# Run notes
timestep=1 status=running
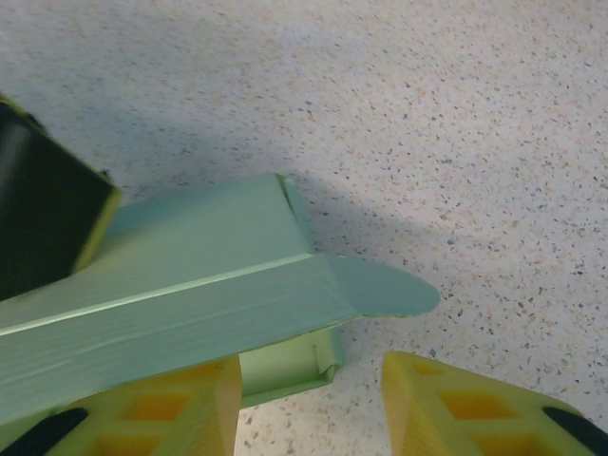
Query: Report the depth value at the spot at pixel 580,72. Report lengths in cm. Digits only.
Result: 28.8
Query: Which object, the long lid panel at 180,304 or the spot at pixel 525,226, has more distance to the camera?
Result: spot at pixel 525,226
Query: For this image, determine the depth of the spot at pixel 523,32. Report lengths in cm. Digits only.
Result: 31.1
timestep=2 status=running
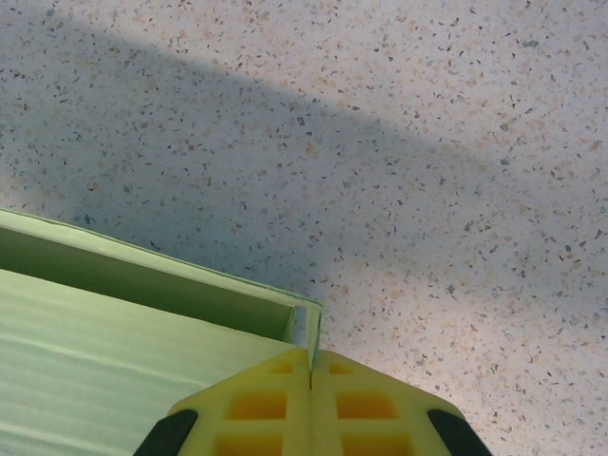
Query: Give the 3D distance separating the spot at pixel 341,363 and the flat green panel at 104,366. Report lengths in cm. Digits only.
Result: 6.9
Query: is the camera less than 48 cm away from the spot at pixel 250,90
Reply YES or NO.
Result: YES.
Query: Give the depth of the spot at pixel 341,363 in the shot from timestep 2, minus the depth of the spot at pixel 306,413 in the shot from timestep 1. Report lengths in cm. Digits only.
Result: -10.2
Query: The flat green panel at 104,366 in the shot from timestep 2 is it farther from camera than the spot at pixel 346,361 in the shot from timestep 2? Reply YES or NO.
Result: YES.
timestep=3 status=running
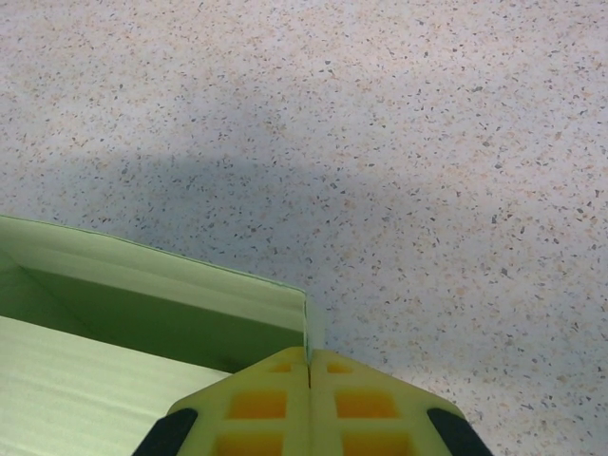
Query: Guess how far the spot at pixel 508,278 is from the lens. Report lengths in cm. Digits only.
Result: 20.5
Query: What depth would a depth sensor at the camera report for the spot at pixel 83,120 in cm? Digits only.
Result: 29.7
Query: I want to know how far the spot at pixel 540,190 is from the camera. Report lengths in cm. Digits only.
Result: 22.0
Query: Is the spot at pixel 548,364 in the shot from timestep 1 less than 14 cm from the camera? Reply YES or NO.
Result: NO.
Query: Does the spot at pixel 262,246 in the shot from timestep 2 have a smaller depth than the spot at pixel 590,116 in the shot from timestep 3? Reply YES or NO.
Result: YES.
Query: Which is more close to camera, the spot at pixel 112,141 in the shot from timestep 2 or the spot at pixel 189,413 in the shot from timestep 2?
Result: spot at pixel 189,413 in the shot from timestep 2
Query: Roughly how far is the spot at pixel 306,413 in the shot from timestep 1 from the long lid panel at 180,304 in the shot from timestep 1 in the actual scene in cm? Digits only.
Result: 11.6
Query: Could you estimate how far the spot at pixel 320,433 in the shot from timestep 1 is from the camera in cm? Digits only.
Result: 18.1
